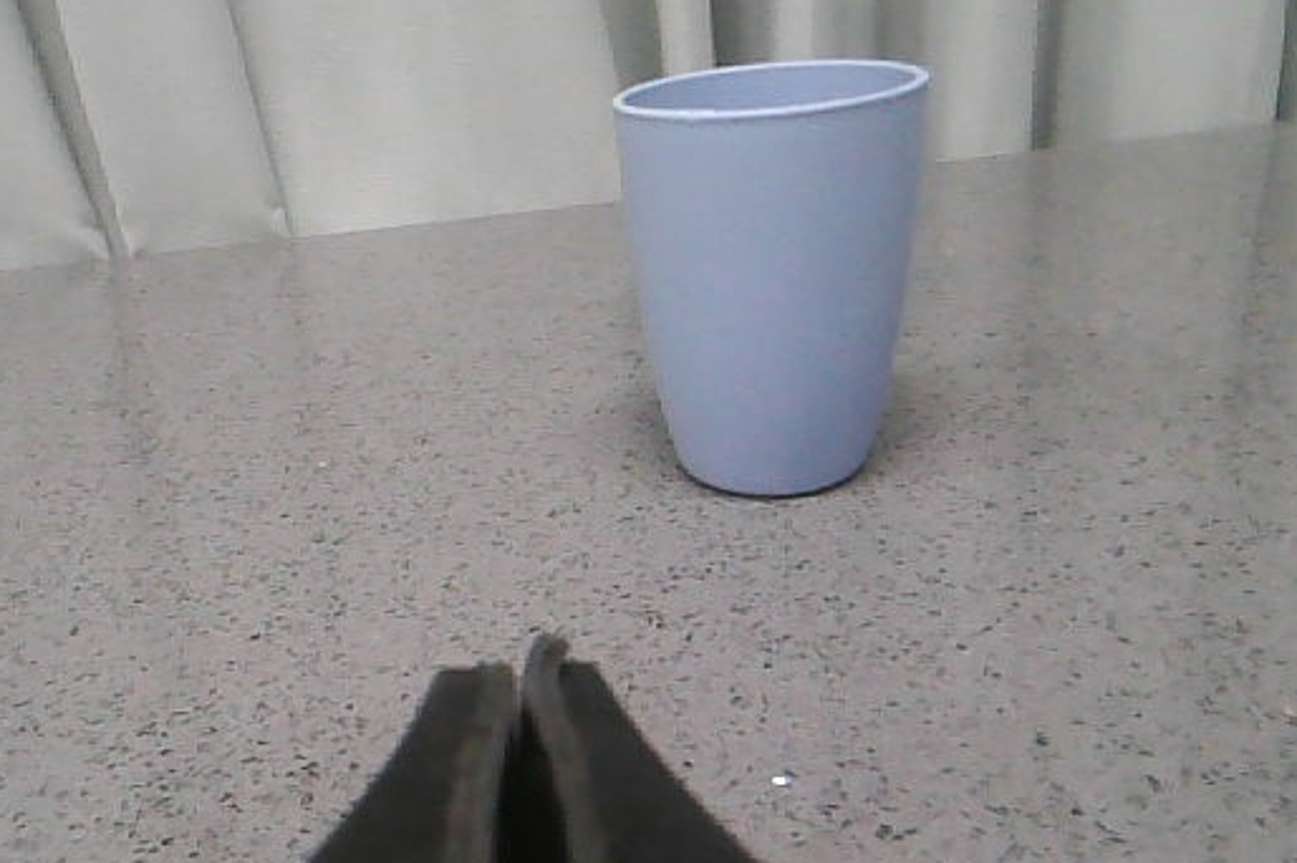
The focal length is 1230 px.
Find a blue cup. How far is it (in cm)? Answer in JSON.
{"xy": [773, 175], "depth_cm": 28.4}
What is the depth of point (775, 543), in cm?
31.3
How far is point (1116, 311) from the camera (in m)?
0.441
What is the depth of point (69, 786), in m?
0.252
